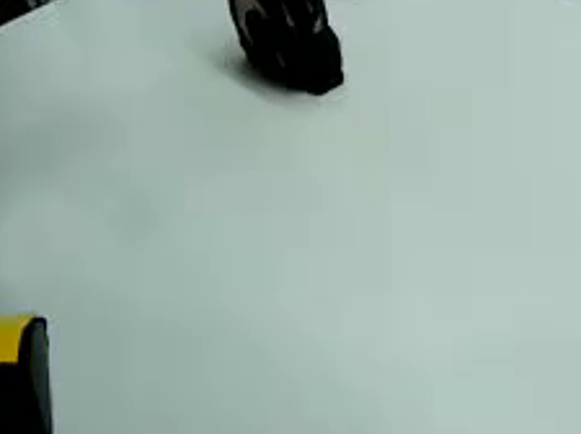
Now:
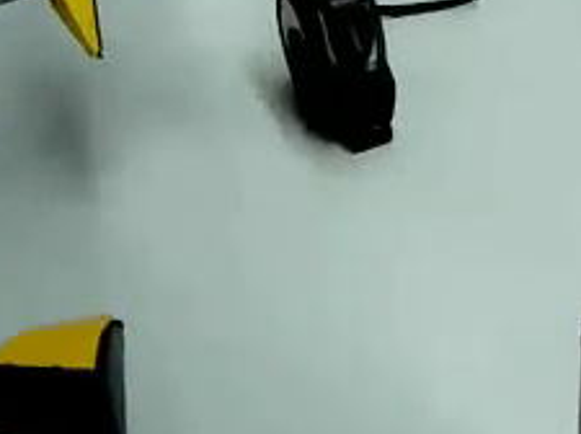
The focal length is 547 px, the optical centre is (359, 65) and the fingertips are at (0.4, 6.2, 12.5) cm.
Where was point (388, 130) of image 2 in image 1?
[341, 74]
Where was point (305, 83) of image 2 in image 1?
[265, 53]
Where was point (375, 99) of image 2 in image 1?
[325, 53]
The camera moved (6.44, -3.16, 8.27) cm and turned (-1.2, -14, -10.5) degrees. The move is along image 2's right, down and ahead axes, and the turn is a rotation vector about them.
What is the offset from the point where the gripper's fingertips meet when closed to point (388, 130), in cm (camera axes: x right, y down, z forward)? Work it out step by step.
Same point in image 1: (341, 74)
Lens distortion: small
Without the rotation = (341, 74) rotated by (1.2, 14, 10.5) degrees = (475, 72)
Shift in x = 475 - 388 = 87 px
Pixels from centre = 475 - 359 = 116 px
Depth = (focal length * move right - pixels from centre * move ahead) / shift = (547 * 6.44 - 116 * 8.27) / 87 = (3522.68 - 959.32) / 87 = 2563.36 / 87 = 29.5 cm
Right of the camera = (x - centre x) * depth / focal length = (388 - 359) * 29.5 / 547 = 1.6 cm
Down from the camera = (y - centre y) * depth / focal length = (130 - 65) * 29.5 / 547 = 3.5 cm
Offset = (right, down, depth) - fingertips = (1.6, 3.5, 29.5) - (0.4, 6.2, 12.5) = (1.2, -2.7, 17.0) cm
Would closing now pinch that exact spot? no
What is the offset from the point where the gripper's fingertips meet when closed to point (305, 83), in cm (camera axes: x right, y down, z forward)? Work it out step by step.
Same point in image 1: (265, 53)
Lens distortion: small
Without the rotation = (265, 53) rotated by (1.2, 14, 10.5) degrees = (404, 37)
Shift in x = 404 - 305 = 99 px
Pixels from centre = 404 - 359 = 45 px
Depth = (focal length * move right - pixels from centre * move ahead) / shift = (547 * 6.44 - 45 * 8.27) / 99 = (3522.68 - 372.15) / 99 = 3150.53 / 99 = 31.8 cm
Right of the camera = (x - centre x) * depth / focal length = (305 - 359) * 31.8 / 547 = -3.1 cm
Down from the camera = (y - centre y) * depth / focal length = (83 - 65) * 31.8 / 547 = 1.0 cm
Offset = (right, down, depth) - fingertips = (-3.1, 1.0, 31.8) - (0.4, 6.2, 12.5) = (-3.5, -5.2, 19.3) cm
Would closing now pinch that exact spot? no
